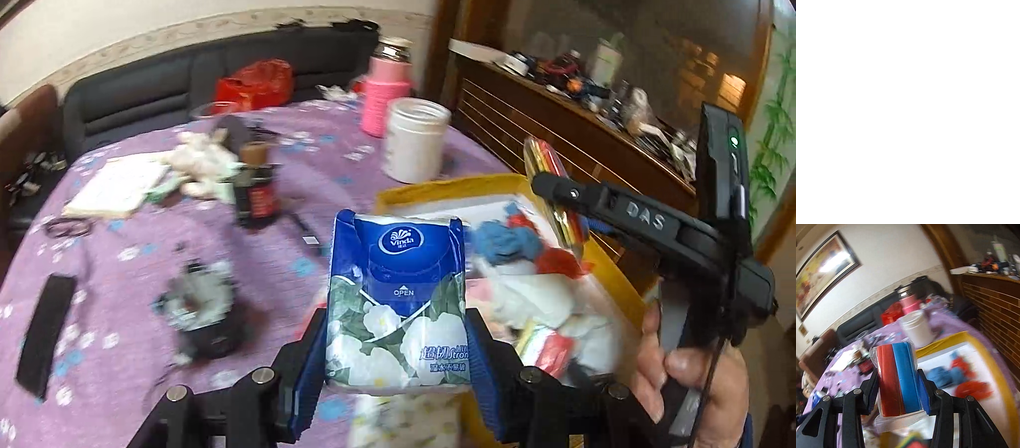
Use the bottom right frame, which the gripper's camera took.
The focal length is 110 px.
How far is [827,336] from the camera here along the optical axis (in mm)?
1511

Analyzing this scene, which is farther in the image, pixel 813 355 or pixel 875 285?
pixel 875 285

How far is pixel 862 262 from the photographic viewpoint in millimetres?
1298

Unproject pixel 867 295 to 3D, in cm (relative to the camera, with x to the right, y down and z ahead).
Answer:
(-65.7, -68.9, 157.3)

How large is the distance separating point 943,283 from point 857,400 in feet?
6.058

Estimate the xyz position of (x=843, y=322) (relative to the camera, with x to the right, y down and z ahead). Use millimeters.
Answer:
(-1205, -277, 1733)

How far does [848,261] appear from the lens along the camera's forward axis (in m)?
1.233

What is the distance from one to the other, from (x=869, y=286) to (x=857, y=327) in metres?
0.714

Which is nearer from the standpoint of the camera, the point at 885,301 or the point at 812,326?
the point at 885,301

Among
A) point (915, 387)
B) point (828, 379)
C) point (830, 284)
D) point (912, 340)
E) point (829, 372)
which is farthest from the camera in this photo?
point (830, 284)

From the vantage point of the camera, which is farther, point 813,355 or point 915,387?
point 813,355

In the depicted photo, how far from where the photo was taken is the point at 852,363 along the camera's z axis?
1.614 feet

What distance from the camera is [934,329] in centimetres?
41.5

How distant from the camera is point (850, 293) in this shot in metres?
1.518

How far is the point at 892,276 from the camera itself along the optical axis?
1.481m

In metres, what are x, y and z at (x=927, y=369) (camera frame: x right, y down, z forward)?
(0.054, 0.088, 0.275)

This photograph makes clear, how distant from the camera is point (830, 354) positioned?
1362mm

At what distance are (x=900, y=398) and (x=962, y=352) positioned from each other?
228 millimetres

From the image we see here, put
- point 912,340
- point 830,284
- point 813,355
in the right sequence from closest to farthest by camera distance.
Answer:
point 912,340, point 813,355, point 830,284

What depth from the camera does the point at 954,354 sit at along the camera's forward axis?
23.3cm

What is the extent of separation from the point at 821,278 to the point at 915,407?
7.453 feet

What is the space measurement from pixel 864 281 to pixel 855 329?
0.800m

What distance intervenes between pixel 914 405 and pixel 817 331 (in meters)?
2.598
